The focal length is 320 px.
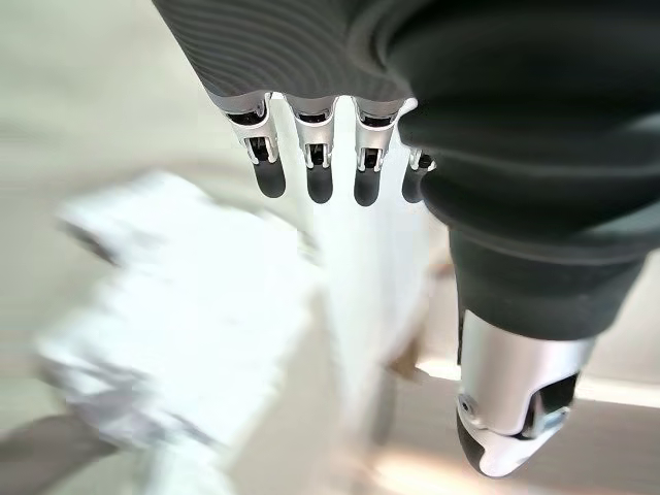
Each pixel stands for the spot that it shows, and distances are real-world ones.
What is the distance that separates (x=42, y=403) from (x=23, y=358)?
0.04 metres

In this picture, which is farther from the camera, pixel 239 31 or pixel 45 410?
pixel 45 410

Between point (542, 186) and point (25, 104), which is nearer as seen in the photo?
point (542, 186)

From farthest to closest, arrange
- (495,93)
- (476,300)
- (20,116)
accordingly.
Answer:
(20,116)
(476,300)
(495,93)

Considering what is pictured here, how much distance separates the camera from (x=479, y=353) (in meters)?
0.08

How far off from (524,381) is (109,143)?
37.3cm

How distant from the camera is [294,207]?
51.6cm

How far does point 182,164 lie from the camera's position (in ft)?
1.18

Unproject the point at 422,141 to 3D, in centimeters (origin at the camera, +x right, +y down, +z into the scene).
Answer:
(1.7, -2.5, 6.5)

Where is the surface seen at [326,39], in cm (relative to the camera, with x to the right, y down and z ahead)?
(-0.2, -4.5, 6.4)

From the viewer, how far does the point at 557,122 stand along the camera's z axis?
48 mm

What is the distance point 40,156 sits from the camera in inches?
10.54

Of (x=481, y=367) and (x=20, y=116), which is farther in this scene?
(x=20, y=116)

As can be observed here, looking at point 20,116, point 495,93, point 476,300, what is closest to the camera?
point 495,93

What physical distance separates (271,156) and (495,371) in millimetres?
133

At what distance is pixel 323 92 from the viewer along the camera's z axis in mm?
82

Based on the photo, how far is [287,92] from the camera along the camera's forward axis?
84 millimetres

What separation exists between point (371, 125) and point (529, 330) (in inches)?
4.59

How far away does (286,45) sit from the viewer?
2.69 inches

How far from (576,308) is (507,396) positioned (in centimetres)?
2.9

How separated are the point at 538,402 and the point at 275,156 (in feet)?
0.47

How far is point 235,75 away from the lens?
0.268ft

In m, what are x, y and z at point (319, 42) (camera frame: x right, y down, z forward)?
(-0.004, -0.045, 0.065)
